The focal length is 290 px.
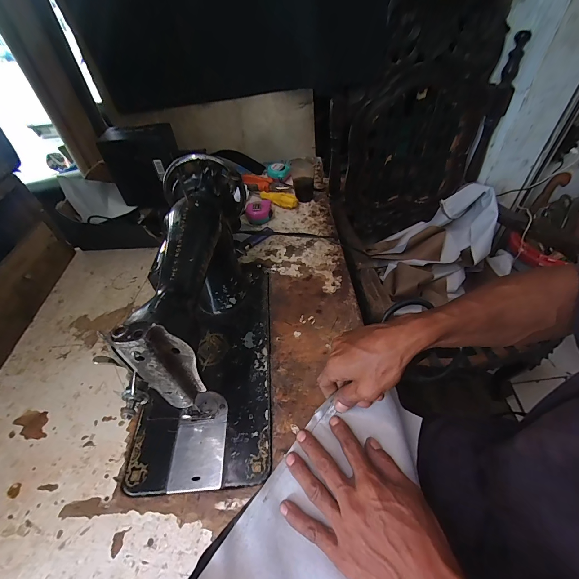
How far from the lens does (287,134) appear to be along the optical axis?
0.886 meters

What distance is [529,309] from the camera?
12.51 inches

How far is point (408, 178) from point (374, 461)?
0.936 meters

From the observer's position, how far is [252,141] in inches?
35.19

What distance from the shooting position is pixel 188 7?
26.14 inches

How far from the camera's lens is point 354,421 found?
1.183 ft

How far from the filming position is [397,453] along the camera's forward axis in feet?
1.090

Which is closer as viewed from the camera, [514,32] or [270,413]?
[270,413]

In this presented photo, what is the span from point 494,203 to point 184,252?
0.890 metres

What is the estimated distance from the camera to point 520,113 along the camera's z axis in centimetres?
78.9

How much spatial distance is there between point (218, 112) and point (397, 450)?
0.909 meters

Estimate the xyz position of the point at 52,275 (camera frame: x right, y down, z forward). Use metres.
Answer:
(-0.562, -0.033, 0.695)

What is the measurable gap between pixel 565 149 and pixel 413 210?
1.534 feet

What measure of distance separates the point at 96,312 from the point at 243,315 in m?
0.269

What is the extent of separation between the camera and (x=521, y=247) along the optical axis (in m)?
1.017

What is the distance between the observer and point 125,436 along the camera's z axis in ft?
1.241

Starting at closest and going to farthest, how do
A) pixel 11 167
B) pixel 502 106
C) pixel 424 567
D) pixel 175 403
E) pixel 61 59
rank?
pixel 424 567 → pixel 175 403 → pixel 11 167 → pixel 61 59 → pixel 502 106

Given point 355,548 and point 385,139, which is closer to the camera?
point 355,548

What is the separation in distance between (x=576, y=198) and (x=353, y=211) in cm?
80.8

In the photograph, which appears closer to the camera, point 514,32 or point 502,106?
point 514,32

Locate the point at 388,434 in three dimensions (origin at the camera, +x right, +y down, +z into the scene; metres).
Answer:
(0.118, 0.172, 0.348)

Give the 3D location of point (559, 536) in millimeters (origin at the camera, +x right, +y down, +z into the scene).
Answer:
(230, 211, 250)

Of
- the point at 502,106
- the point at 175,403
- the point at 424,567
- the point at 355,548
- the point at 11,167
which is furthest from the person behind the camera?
the point at 502,106
